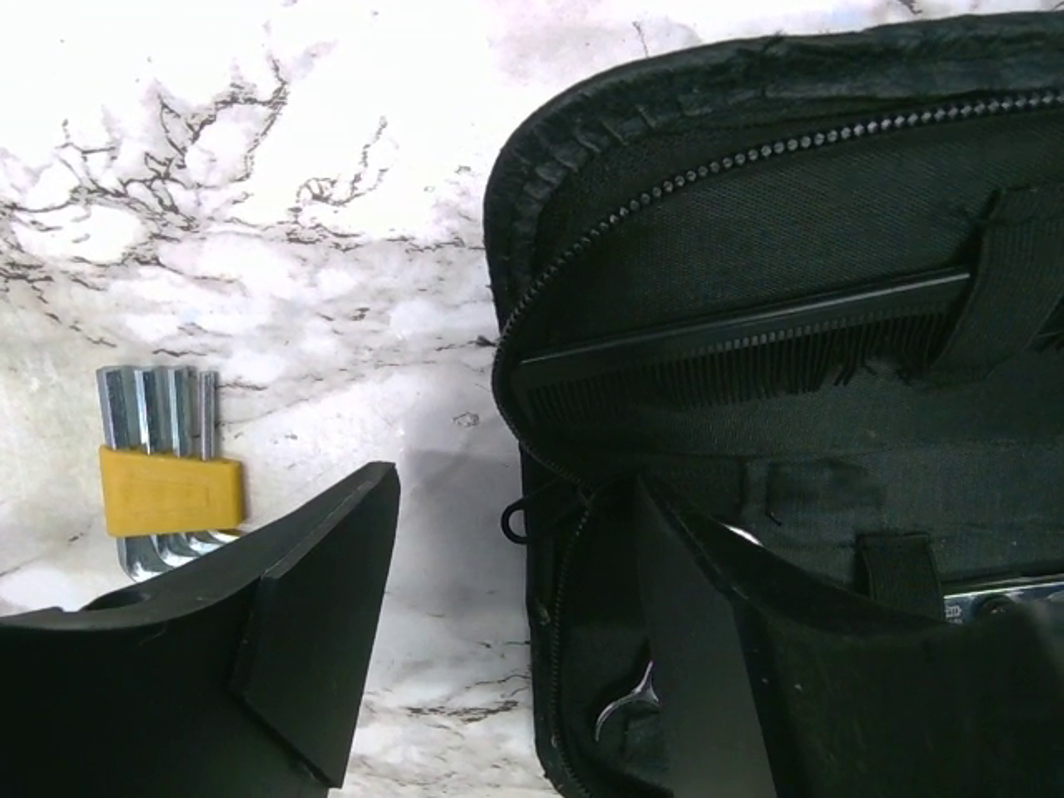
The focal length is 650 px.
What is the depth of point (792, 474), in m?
0.15
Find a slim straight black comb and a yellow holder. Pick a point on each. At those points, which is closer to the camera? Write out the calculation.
Slim straight black comb: at (792, 348), depth ≈ 12.0 cm
Yellow holder: at (157, 494), depth ≈ 16.1 cm
Depths: 12.0 < 16.1
Closer: slim straight black comb
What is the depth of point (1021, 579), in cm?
15.5
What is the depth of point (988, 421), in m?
0.14
